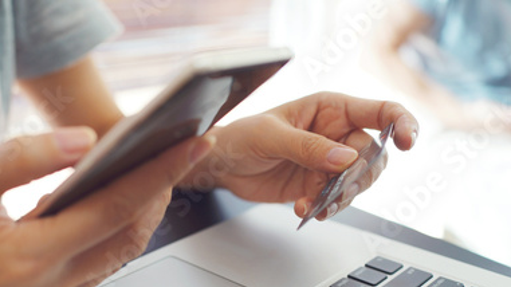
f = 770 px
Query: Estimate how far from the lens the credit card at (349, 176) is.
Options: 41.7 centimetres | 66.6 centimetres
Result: 41.7 centimetres
